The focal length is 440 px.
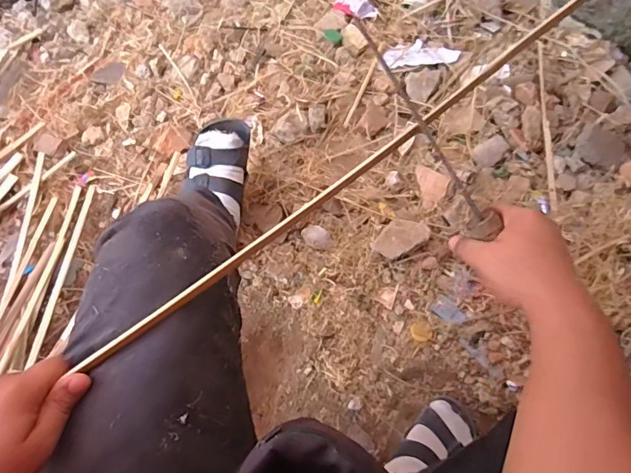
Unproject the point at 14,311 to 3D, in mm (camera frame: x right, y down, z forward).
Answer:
(-559, 139, 827)

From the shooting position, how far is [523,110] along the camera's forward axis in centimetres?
94.8

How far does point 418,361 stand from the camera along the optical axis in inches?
31.07

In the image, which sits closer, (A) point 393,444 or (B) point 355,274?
(A) point 393,444

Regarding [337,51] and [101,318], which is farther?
[337,51]

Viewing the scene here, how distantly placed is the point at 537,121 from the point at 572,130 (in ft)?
0.228

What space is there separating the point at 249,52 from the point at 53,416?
93.6 centimetres

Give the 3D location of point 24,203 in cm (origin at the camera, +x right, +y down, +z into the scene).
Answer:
(-60.6, -6.8, 93.1)

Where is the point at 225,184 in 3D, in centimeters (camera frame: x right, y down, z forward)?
(-16.5, -9.5, 81.4)

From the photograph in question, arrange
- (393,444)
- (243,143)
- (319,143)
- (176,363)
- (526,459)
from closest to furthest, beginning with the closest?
(526,459), (176,363), (393,444), (243,143), (319,143)

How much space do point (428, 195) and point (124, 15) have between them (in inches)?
36.05

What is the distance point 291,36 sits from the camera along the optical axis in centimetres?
110.2

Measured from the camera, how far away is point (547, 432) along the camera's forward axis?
0.314 m

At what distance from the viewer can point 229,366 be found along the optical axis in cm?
42.6

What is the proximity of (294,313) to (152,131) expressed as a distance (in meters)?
0.543

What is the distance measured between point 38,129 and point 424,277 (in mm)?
901

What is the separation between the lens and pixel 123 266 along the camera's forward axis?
38.8 centimetres

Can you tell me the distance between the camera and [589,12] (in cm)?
107.3

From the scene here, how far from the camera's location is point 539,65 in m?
0.991

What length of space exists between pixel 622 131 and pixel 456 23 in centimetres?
46.1

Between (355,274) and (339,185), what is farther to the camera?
(355,274)

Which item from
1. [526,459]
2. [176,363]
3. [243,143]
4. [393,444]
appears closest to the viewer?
[526,459]

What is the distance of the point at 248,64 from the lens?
106.3 centimetres
